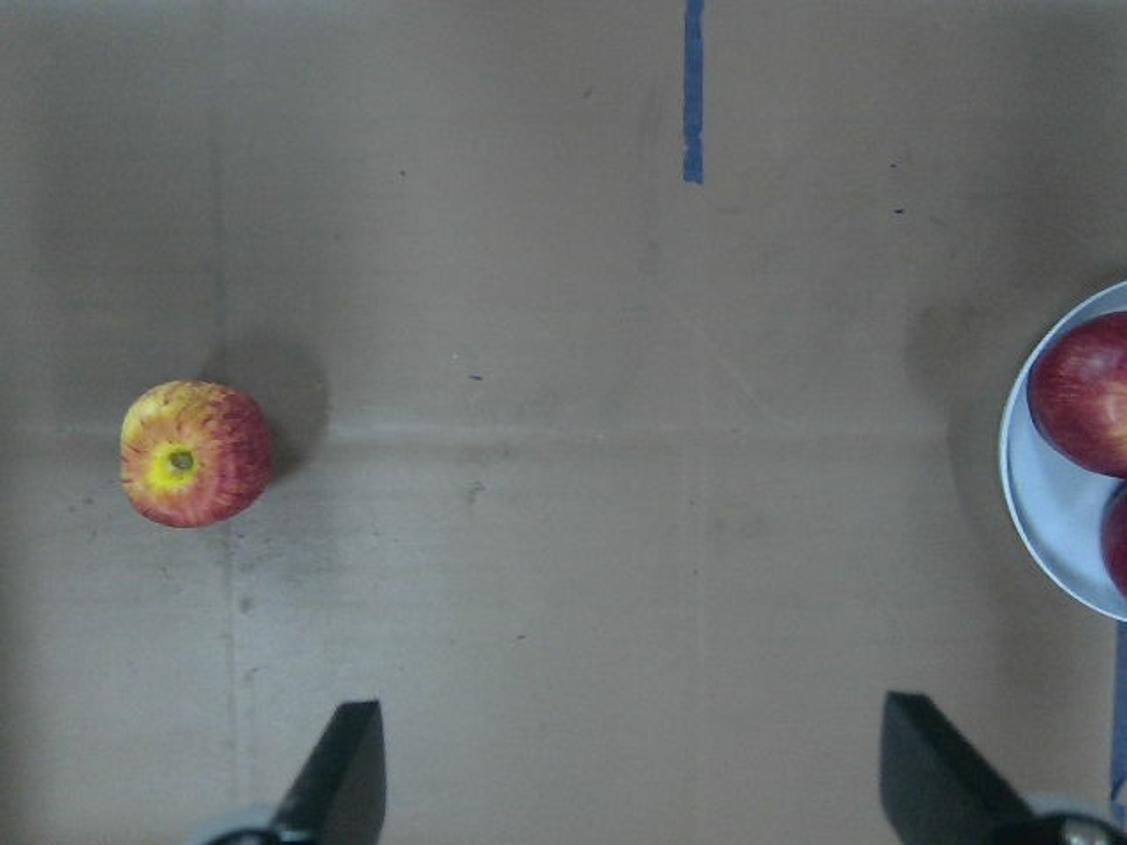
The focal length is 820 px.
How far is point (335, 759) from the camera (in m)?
0.123
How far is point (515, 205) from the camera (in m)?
0.424
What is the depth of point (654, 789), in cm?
44.6
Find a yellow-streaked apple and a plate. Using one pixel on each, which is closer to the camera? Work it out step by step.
Yellow-streaked apple: at (198, 449), depth: about 37.0 cm
Plate: at (1053, 500), depth: about 42.8 cm
Comparison: 37.0 < 42.8
Answer: yellow-streaked apple
